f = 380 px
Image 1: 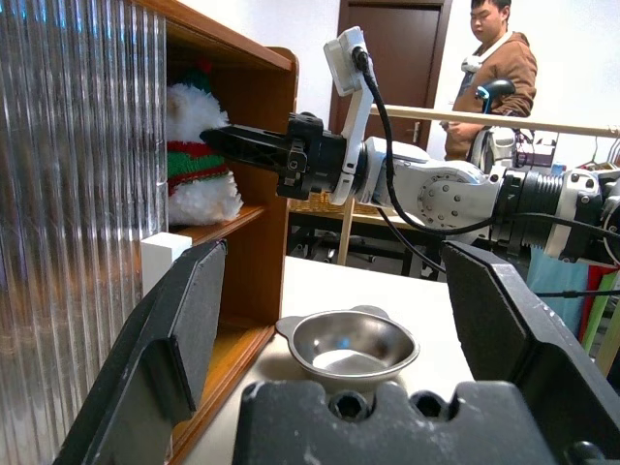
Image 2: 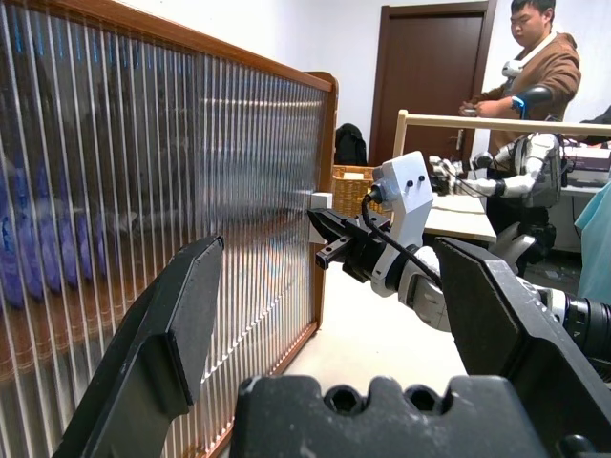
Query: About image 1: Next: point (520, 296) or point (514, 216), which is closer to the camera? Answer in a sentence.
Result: Point (520, 296) sits closer.
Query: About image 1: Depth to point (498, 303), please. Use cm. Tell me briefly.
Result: Close to 8 centimetres.
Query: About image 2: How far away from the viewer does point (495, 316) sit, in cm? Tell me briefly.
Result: Close to 8 centimetres.
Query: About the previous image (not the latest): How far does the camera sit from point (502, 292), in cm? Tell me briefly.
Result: 8 centimetres, roughly.
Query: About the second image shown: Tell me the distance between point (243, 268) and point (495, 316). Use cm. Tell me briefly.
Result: ~23 centimetres
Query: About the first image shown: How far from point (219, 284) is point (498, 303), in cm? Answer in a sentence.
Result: I get 7 centimetres.
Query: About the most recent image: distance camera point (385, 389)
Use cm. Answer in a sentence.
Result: It's 6 centimetres away.
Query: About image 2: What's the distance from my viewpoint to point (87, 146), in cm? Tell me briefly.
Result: Somewhere near 16 centimetres.
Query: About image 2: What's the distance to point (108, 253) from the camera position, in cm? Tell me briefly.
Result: About 18 centimetres from the camera.
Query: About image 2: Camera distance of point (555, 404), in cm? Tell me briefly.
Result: Maybe 7 centimetres.
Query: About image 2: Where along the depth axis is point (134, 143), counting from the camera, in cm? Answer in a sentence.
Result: It's 18 centimetres away.
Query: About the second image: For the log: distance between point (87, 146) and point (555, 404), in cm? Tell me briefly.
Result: ~17 centimetres
